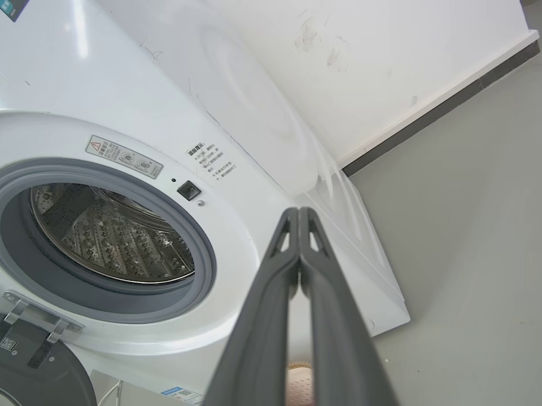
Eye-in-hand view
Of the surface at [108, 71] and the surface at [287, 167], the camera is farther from the surface at [287, 167].
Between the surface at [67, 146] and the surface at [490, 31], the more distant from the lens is the surface at [490, 31].
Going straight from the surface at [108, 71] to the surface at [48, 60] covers 5.6 centimeters.
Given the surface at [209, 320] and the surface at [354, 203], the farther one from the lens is the surface at [354, 203].
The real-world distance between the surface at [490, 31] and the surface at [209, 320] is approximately 106.1 centimeters.
